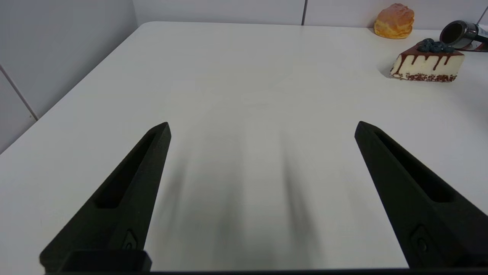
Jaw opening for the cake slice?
9.1cm
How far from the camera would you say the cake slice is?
36.5cm
